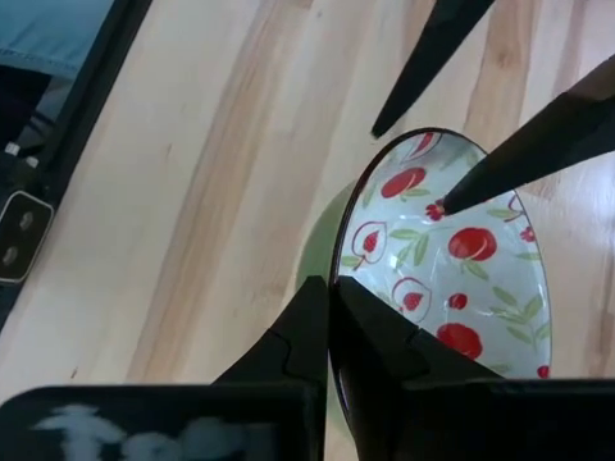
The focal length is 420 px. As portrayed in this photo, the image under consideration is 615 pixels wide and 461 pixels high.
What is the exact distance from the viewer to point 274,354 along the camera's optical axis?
0.215 ft

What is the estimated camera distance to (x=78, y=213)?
23.3 cm

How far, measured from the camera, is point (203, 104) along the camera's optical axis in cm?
26.1

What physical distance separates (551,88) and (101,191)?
13.32 inches

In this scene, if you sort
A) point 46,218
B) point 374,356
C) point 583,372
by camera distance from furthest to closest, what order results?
point 583,372 → point 46,218 → point 374,356

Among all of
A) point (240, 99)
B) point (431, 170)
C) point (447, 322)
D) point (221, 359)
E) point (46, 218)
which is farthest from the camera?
point (240, 99)

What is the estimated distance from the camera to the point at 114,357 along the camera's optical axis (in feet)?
0.744

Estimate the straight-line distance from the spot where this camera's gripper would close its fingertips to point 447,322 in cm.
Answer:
8.9

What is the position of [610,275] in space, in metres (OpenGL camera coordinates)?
(0.229, -0.034, -0.317)

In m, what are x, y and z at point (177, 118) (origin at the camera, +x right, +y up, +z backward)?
(-0.081, 0.069, -0.255)

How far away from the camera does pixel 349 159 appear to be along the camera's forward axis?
0.917 ft

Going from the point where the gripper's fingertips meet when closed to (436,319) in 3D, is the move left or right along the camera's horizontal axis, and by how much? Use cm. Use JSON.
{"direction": "right", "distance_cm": 4.7}

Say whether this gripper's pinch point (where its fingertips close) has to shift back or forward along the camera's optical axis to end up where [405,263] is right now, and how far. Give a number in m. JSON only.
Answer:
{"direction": "forward", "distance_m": 0.063}

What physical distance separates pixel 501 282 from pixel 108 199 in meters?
0.211

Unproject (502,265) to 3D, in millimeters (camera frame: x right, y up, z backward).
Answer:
(82, -15, -176)

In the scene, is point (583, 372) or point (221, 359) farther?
point (583, 372)

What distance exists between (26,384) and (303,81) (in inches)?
9.53

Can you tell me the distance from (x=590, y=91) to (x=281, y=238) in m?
0.177

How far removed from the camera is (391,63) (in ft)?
0.980

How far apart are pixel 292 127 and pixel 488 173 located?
0.546ft

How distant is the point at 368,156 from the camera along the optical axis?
28.3cm

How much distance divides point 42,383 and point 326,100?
0.780 ft

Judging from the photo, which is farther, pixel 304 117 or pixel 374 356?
pixel 304 117

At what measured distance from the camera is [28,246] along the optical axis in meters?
0.206

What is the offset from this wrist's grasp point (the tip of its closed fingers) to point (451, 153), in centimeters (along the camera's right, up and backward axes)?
(4.4, 4.6, -4.1)

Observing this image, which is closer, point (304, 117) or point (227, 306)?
point (227, 306)

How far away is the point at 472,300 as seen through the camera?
17.8 cm
